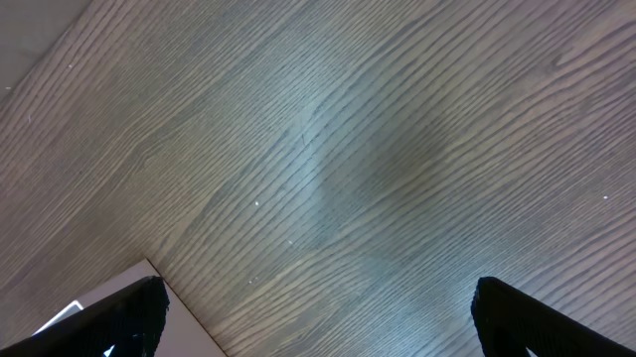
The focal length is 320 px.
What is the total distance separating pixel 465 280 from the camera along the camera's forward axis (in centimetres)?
34.7

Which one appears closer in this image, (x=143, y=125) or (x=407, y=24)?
(x=407, y=24)

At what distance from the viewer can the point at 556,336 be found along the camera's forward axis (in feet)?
0.205

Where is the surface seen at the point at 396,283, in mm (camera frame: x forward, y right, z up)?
(357, 90, -118)

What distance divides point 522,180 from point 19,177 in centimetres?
58.7

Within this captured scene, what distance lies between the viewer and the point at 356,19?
32.8 cm

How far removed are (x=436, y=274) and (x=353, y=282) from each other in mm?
91

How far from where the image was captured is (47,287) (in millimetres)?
417

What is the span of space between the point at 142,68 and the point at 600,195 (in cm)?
50.4

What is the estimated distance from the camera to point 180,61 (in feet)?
1.168

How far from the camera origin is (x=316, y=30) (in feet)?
1.095

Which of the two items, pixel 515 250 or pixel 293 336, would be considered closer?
pixel 515 250

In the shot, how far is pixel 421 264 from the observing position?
351 mm

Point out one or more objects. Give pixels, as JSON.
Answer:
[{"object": "container", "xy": [67, 311]}]

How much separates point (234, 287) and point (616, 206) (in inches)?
16.35

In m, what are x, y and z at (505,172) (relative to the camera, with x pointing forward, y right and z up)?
(0.328, 0.195, 0.005)

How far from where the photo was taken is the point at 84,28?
1.197 ft
